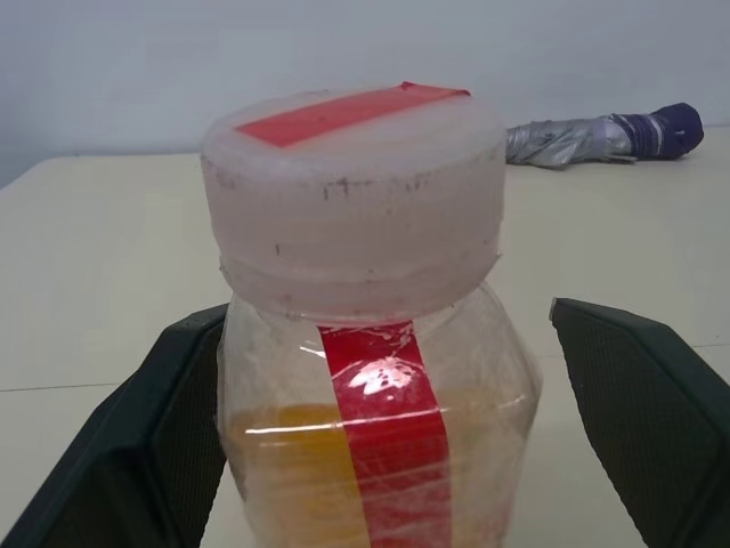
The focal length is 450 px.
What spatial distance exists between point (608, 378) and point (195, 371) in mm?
70

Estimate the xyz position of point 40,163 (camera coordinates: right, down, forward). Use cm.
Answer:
(-39.1, -13.5, 52.8)

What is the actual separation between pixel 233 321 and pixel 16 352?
0.837 ft

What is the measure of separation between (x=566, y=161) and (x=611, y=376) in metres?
0.43

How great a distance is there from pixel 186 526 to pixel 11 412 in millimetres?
215

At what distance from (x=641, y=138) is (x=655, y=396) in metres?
0.48

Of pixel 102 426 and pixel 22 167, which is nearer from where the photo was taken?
pixel 102 426

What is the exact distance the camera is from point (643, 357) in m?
0.07

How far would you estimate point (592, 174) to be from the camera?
0.46m

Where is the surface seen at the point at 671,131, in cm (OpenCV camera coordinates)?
(30.9, -14.9, 45.5)

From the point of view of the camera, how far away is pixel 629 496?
0.07 m

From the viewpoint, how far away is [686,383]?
63mm

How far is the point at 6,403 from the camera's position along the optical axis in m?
0.22

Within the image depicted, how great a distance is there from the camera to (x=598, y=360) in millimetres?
82

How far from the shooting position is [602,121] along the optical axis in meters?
0.46

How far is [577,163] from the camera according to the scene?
18.89 inches

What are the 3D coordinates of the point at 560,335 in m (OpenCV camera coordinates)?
(0.041, 0.013, 0.097)

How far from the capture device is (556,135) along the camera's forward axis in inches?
18.05
